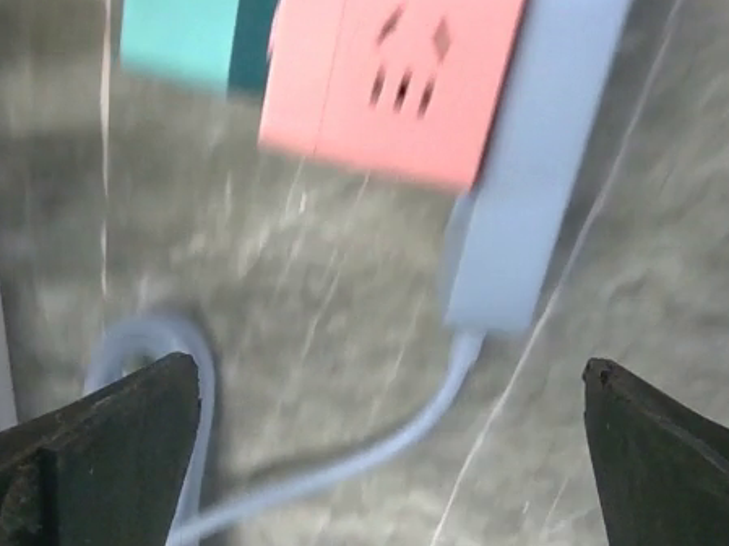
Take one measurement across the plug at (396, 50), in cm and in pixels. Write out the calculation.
Physical span ≈ 5.8 cm
Edges: (276, 20), (501, 76)
Span in the image = sqrt((501 - 276)^2 + (76 - 20)^2) = 232 px
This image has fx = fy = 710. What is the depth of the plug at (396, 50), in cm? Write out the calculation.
Depth = focal length * physical span / span in the image = 710 * 5.8 / 232 = 17.8 cm
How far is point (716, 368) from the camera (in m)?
0.241
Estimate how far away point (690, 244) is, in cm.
24.0
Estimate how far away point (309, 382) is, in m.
0.269
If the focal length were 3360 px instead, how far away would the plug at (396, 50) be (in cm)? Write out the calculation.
Depth = focal length * physical span / span in the image = 3360 * 5.8 / 232 = 84.0 cm
